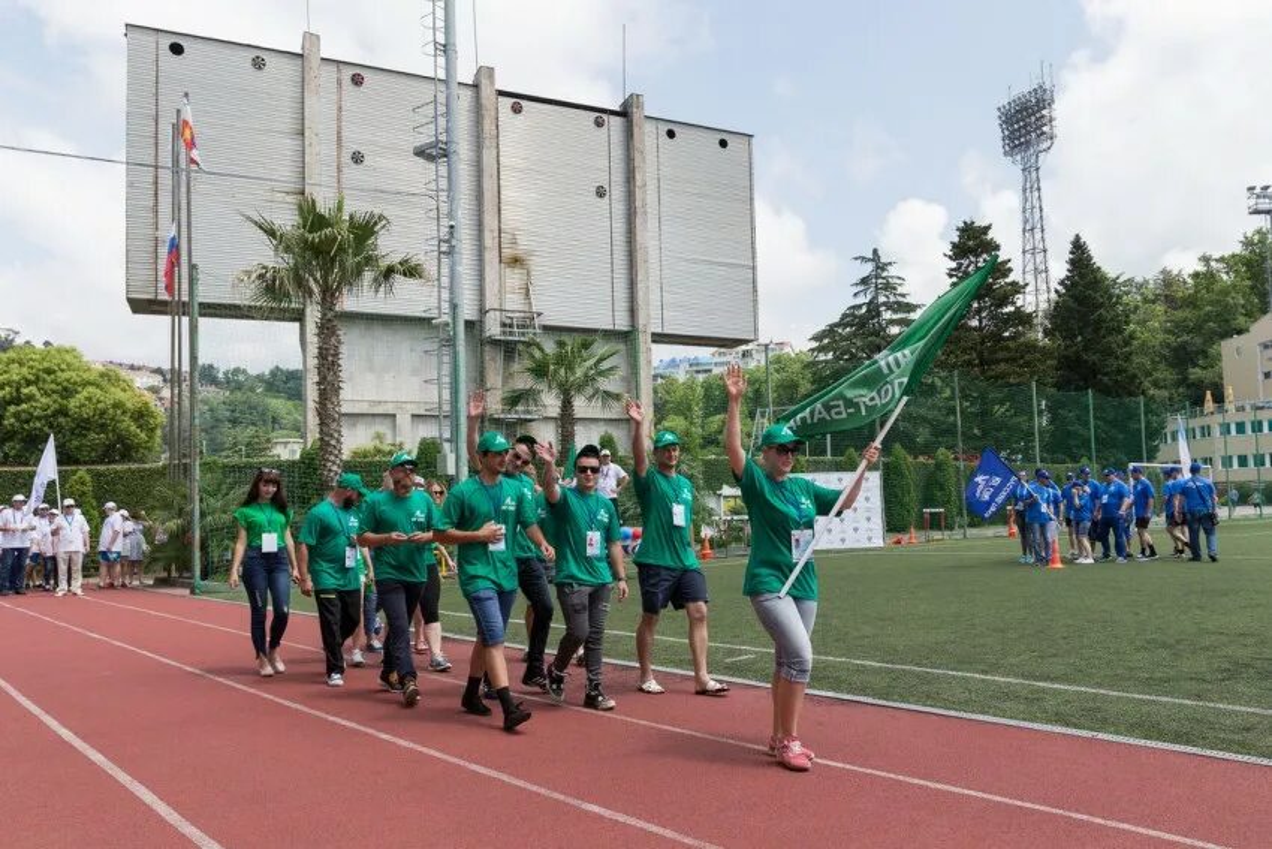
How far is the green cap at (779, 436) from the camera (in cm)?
632.4
